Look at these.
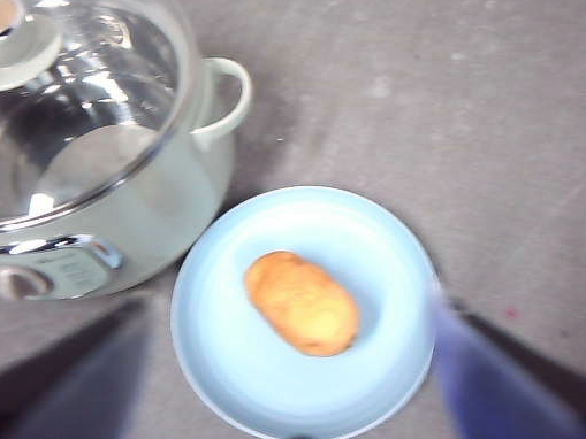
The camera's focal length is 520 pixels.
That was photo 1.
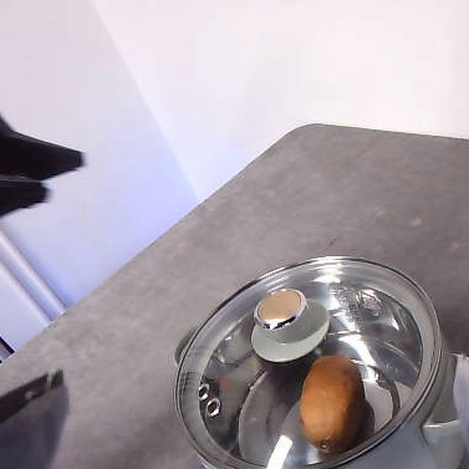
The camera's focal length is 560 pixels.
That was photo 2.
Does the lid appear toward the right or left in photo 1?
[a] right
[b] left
b
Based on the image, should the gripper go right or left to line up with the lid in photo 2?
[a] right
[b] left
a
